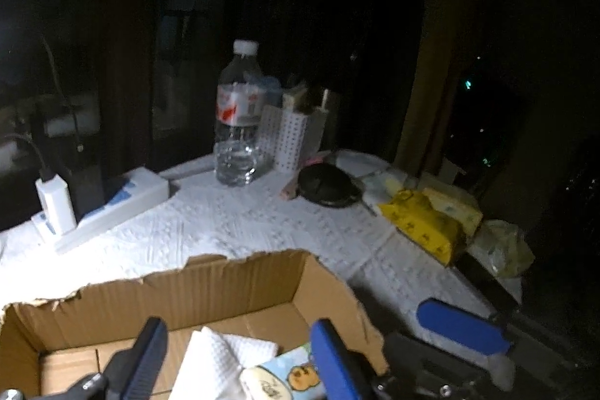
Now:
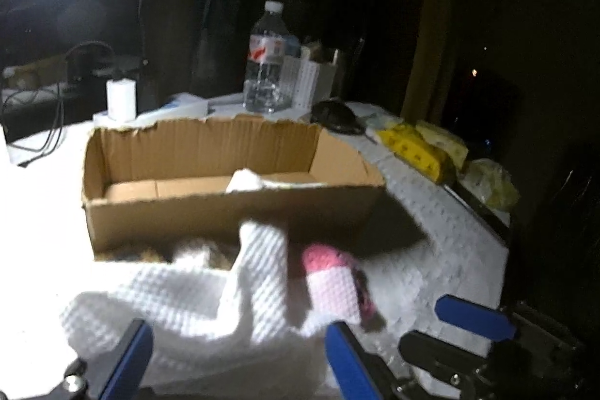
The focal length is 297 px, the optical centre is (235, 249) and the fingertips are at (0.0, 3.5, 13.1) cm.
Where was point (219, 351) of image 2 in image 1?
out of view
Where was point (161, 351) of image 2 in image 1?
out of view
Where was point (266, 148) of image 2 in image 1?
[233, 292]
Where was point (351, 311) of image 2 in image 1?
out of view
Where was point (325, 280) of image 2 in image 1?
out of view
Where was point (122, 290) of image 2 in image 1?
out of view
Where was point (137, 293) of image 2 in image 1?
out of view
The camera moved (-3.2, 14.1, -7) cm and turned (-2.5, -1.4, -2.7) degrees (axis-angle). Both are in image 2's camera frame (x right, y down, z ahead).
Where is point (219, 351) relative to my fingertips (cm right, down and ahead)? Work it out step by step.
Same point in image 1: out of view, so can't triangulate
Depth ~ 13.6 cm
Right of the camera ~ -0.8 cm
Down from the camera ~ 4.9 cm
Offset = (right, down, depth) - fingertips = (-0.8, 4.9, 13.6) - (0.0, 3.5, 13.1) = (-0.8, 1.4, 0.5) cm
Between the fingers? maybe
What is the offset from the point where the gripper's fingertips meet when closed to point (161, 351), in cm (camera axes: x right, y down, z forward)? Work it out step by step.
Same point in image 1: out of view, so can't triangulate
Depth ~ 13.0 cm
Right of the camera ~ -3.5 cm
Down from the camera ~ 4.8 cm
Offset = (right, down, depth) - fingertips = (-3.5, 4.8, 13.0) - (0.0, 3.5, 13.1) = (-3.5, 1.3, -0.1) cm
Between the fingers? maybe
